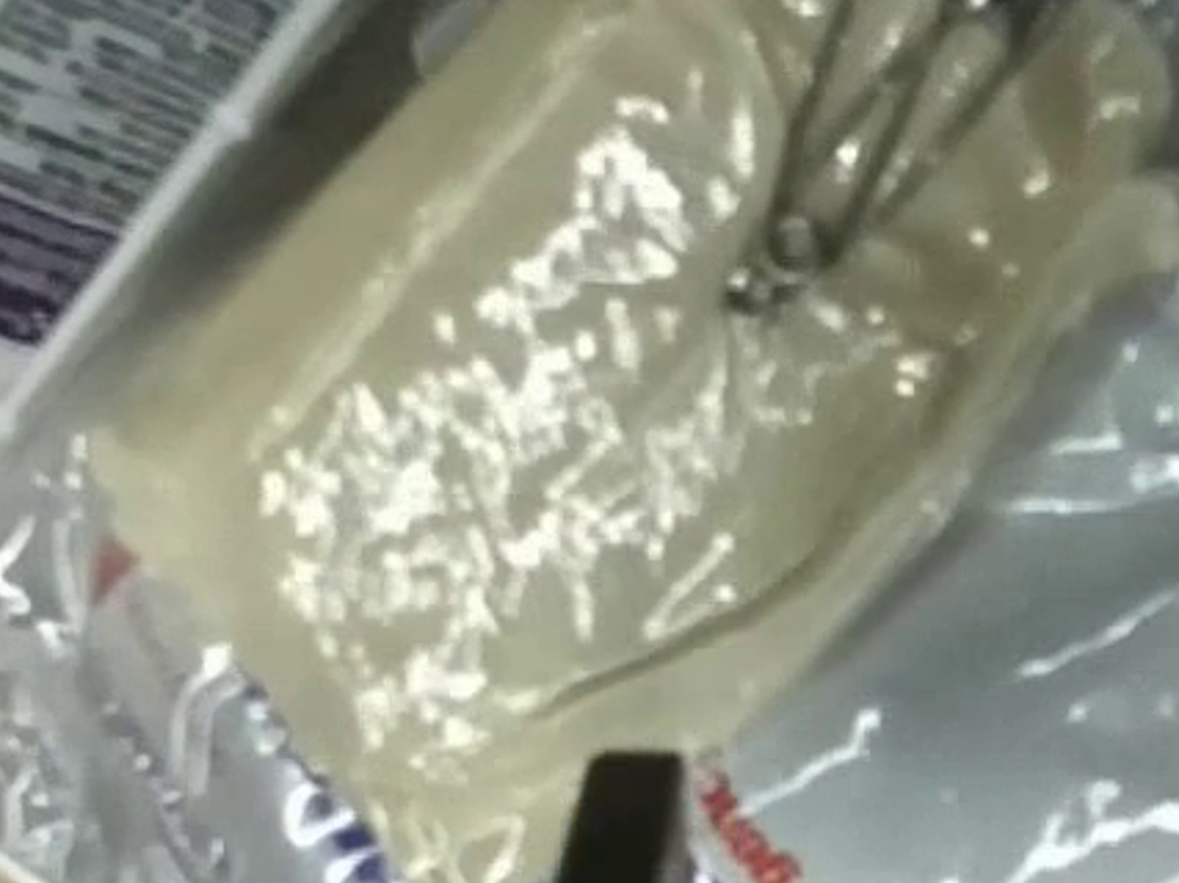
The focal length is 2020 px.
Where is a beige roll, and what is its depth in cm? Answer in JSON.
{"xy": [592, 326], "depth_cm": 16.6}
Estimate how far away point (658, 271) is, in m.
0.164
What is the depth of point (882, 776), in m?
0.178
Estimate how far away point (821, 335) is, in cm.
16.5
